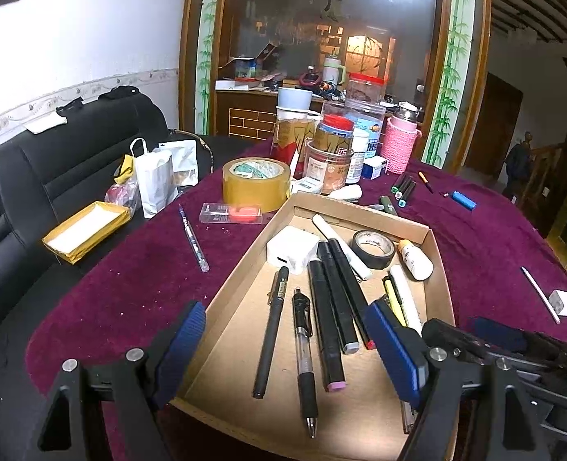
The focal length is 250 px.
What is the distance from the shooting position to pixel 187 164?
1.058m

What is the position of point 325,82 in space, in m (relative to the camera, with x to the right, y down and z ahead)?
(0.224, -0.798, 1.173)

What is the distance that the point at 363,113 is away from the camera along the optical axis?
1.640 feet

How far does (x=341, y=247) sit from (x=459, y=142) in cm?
136.0

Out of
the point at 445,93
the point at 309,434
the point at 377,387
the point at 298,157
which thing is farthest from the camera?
the point at 445,93

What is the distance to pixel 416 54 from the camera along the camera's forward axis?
998 mm

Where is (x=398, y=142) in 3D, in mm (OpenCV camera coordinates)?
(280, -214, 541)

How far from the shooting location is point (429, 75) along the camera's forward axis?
1002 mm

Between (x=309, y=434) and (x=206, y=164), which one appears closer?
(x=309, y=434)

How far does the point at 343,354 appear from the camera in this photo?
0.640ft

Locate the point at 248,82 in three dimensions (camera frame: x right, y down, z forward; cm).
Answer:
(-19.8, -82.3, 122.1)

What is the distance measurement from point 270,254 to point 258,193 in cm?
11.2

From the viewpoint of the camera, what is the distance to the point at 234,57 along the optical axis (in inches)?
48.51

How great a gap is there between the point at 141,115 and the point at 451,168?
1781mm

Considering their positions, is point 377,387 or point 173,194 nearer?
point 377,387

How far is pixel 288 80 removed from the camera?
50.90 inches

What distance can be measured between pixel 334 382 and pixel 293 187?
0.937 ft

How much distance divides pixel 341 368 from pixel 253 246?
14.4 cm

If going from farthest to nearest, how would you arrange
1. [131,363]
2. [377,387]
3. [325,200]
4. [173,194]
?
[173,194] > [325,200] > [377,387] > [131,363]

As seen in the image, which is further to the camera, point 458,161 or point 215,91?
point 215,91

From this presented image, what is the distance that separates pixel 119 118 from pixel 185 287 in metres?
1.179

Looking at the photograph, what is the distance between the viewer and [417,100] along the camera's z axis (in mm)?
1135

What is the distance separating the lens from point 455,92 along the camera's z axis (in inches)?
40.93
